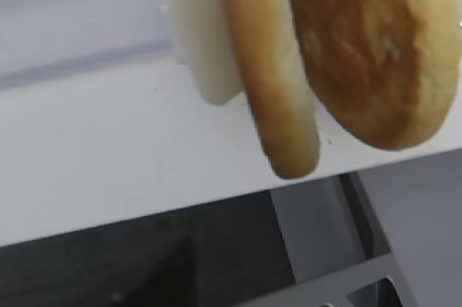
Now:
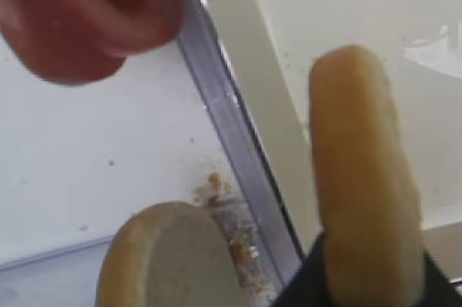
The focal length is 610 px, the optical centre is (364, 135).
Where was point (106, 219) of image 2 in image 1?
out of view
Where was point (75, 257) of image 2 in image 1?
out of view
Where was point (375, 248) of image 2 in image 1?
moved
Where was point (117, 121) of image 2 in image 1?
out of view
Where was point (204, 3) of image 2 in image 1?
out of view
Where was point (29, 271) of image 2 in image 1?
out of view
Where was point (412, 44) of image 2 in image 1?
out of view
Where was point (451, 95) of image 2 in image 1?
out of view
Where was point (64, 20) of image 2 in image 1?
out of view
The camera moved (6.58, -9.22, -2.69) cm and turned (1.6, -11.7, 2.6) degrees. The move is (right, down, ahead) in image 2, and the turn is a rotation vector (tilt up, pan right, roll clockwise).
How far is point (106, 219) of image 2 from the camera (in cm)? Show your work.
Match in image 1: out of view, so can't triangulate
Depth ≈ 24.5 cm
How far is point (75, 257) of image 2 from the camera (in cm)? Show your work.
Match in image 1: out of view, so can't triangulate
Depth ≈ 25.3 cm
